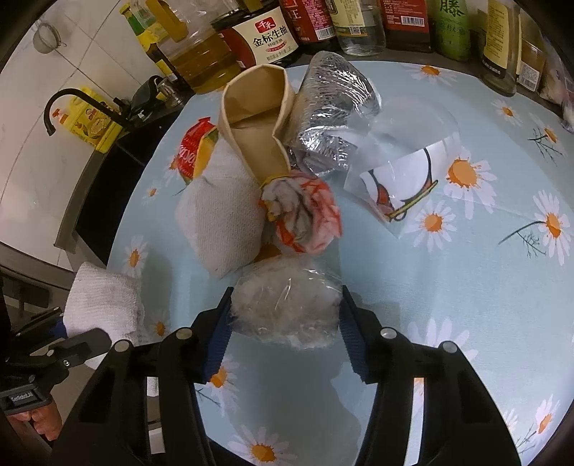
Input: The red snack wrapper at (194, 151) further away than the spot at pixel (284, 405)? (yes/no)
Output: Yes
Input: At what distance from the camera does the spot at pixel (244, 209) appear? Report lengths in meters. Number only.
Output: 0.141
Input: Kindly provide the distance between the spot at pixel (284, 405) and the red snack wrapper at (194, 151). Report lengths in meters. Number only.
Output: 0.201
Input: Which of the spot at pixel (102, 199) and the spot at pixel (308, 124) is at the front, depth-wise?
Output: spot at pixel (308, 124)
